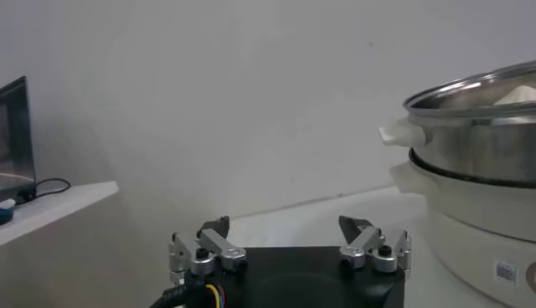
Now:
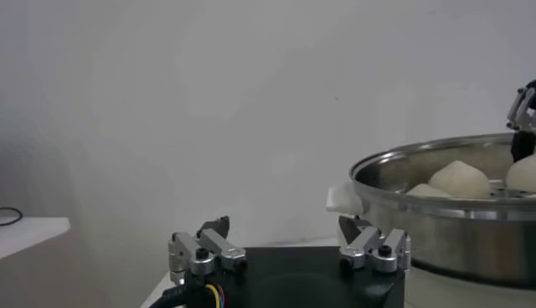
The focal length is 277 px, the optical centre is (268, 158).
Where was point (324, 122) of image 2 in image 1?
[359, 70]
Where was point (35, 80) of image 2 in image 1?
[61, 56]
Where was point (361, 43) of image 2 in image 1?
out of view
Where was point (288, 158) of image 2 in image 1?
[322, 112]
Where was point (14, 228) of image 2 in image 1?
[64, 196]
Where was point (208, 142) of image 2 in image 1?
[239, 103]
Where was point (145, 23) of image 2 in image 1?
out of view
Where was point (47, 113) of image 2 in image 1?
[76, 88]
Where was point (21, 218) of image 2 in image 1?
[69, 187]
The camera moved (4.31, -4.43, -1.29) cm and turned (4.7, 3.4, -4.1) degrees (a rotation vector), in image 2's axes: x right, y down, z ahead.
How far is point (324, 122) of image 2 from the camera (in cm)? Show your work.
Same point in image 1: (359, 70)
Lens distortion: small
With the camera's turn undone = (359, 70) rotated by (-4.7, -3.4, 4.1) degrees = (344, 102)
Shift in x = 344 - 324 = 20 px
Pixels from centre = 344 - 268 = 76 px
Depth = (focal length * move right - pixels from centre * move ahead) / shift = (277 * 4.31 - 76 * (-1.29)) / 20 = (1193.87 - (-98.04)) / 20 = 1291.91 / 20 = 64.6 cm
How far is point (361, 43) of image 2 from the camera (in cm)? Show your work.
Same point in image 1: out of view, so can't triangulate
Estimated depth ≈ 60.0 cm
